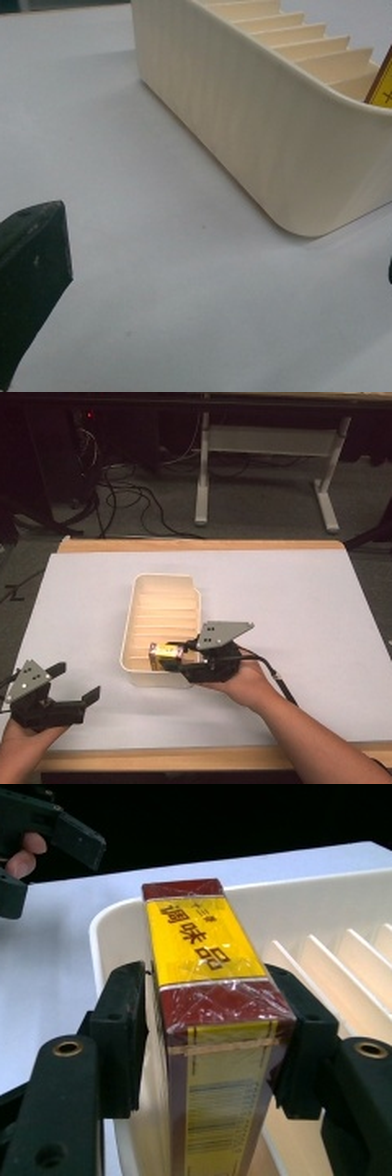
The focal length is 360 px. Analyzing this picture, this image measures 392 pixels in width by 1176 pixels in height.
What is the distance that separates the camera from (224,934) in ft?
0.286

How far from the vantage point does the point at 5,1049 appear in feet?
0.696

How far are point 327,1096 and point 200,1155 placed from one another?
43 mm

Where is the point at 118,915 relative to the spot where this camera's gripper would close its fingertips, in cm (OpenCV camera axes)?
(-3.6, -3.6, 4.8)

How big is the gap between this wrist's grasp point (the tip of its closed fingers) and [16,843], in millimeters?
222

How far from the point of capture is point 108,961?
16.1 centimetres

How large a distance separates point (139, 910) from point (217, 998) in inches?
4.20

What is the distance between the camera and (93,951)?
13.8cm

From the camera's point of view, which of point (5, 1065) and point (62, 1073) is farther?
point (5, 1065)

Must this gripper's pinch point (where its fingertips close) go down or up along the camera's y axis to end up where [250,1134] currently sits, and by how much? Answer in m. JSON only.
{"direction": "down", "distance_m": 0.034}

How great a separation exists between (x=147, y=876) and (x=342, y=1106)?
0.365 m

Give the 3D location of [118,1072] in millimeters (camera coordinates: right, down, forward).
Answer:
(-16, 19, 73)

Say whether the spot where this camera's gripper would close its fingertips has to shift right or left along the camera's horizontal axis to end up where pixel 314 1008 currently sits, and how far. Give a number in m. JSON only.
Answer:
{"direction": "right", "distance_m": 0.025}

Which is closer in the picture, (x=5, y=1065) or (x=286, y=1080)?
(x=286, y=1080)

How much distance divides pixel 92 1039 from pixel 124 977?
2.7 centimetres

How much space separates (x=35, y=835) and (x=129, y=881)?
0.461 feet

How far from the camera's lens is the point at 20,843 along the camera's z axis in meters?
0.254

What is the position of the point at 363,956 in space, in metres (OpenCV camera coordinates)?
(0.088, -0.013, 0.196)

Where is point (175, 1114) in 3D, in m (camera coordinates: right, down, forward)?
(-0.005, 0.032, 0.083)

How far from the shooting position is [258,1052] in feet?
0.242

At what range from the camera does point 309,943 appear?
0.199 m

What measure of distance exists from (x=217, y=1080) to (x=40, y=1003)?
0.660ft

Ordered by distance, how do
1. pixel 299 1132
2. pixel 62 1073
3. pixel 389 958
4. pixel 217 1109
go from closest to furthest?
pixel 62 1073 < pixel 217 1109 < pixel 299 1132 < pixel 389 958

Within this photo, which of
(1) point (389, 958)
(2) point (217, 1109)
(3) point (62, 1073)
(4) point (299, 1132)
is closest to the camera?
(3) point (62, 1073)

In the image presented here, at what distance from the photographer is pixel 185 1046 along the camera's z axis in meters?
0.068

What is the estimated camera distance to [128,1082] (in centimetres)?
7.5

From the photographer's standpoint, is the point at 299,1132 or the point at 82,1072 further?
the point at 299,1132
